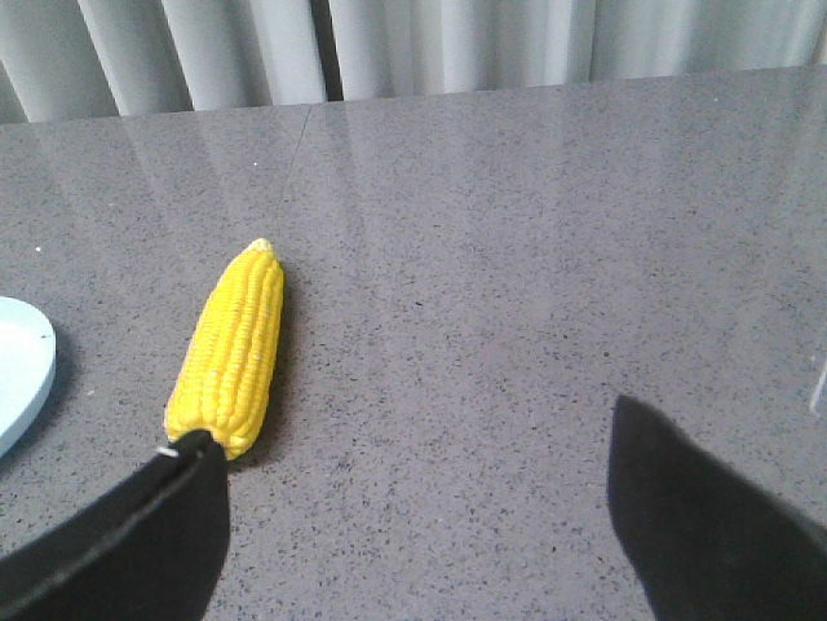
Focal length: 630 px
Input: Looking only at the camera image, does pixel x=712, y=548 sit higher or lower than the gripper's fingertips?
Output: In the camera image, pixel x=712, y=548 appears lower than the gripper's fingertips.
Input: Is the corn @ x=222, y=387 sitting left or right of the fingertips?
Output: Left for the corn @ x=222, y=387.
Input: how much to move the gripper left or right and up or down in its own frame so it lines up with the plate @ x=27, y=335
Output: You'd move 26.0 cm to the left and 10.4 cm down.
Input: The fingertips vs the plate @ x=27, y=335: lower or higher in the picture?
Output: In the picture, the fingertips appear lower than the plate @ x=27, y=335.
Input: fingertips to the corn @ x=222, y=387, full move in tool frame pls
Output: Using the gripper's own axes, the move from the fingertips to the corn @ x=222, y=387 is 10.0 cm to the left, 8.8 cm down and 19.1 cm forward.
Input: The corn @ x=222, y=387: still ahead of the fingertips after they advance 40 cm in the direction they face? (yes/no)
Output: no
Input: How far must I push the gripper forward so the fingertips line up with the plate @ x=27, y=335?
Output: Approximately 29.1 cm.
